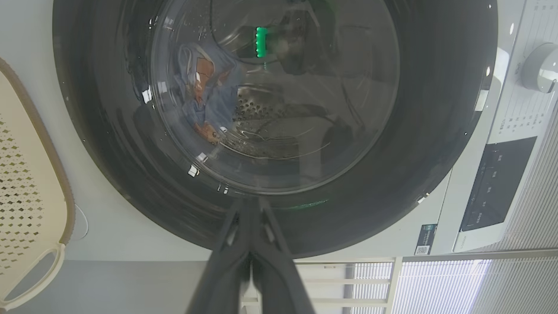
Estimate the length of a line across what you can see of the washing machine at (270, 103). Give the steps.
Real size ≈ 59.7 cm
Edges: (65, 103), (552, 103)
Size in the image = 552 - 65 = 487 px
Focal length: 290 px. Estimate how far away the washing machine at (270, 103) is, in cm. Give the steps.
Depth = focal length · real size / size in the image = 290 · 59.7 / 487 = 35.6 cm
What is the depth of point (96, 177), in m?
0.436
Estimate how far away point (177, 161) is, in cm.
38.6
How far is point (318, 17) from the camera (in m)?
0.324
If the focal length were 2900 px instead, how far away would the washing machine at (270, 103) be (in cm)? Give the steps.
Depth = focal length · real size / size in the image = 2900 · 59.7 / 487 = 355.5 cm
